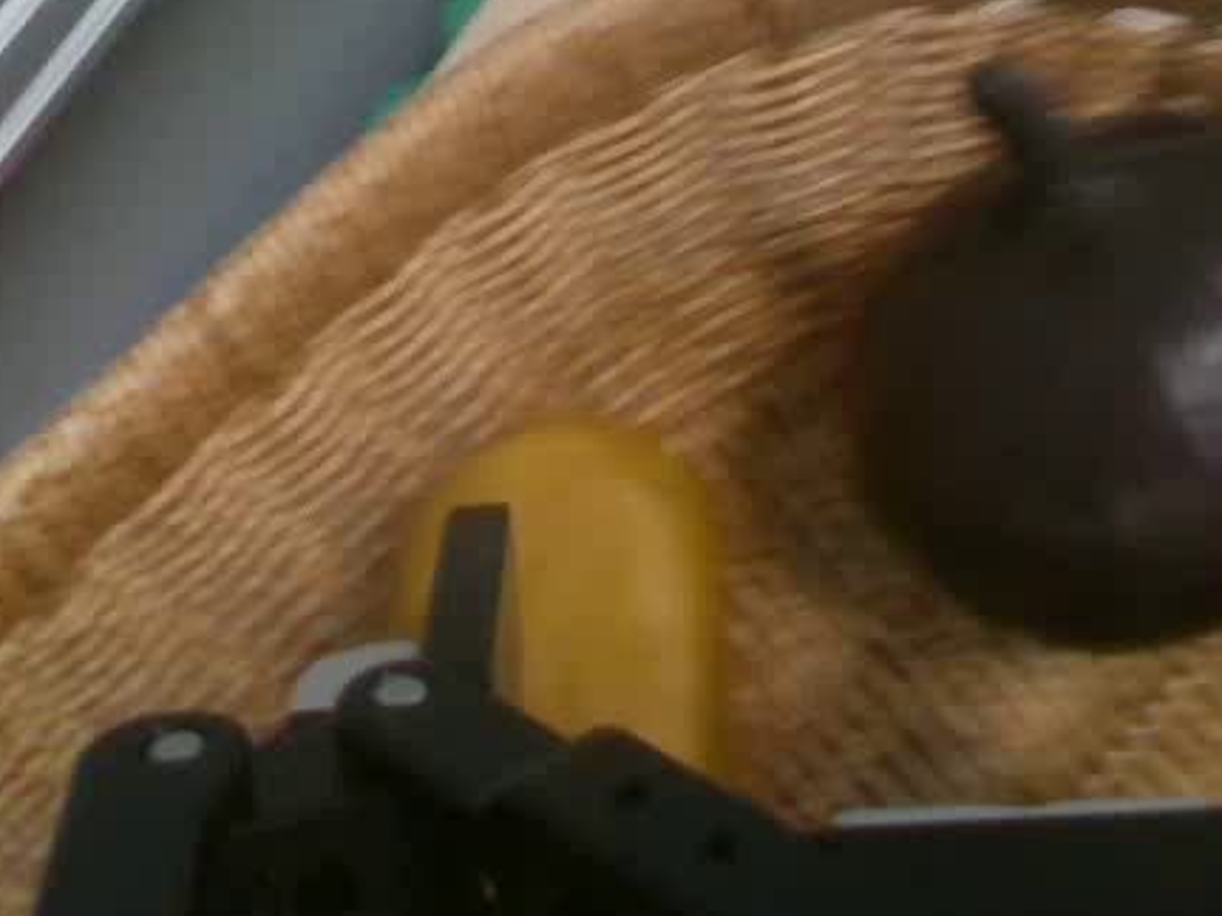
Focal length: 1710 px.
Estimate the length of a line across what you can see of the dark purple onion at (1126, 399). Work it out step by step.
Real size ≈ 8.0 cm
Endpoints: (1076, 644), (1185, 111)
Size in pixels = √((1185 - 1076)² + (644 - 111)²) = 544 px
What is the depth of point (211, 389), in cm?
25.3
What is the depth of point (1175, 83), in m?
0.27
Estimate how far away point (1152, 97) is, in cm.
26.9
